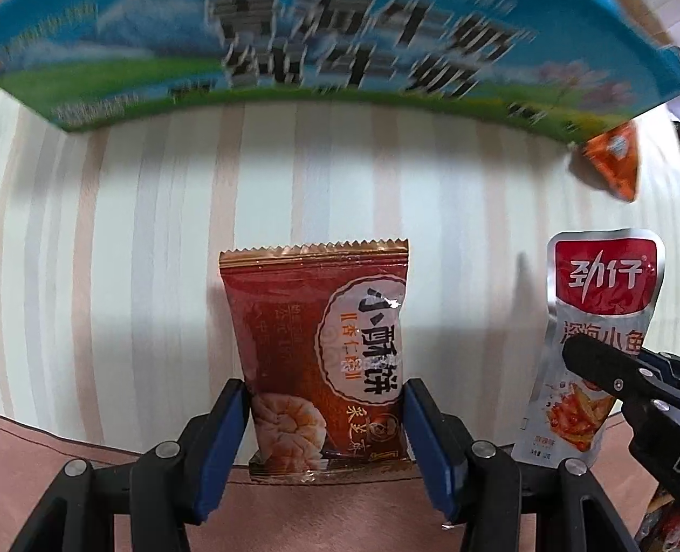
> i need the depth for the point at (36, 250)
147 millimetres.
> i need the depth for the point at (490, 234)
186 millimetres.
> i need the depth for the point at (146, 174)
162 millimetres.
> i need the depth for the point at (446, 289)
181 millimetres.
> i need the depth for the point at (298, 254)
107 millimetres.
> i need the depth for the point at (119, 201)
158 millimetres.
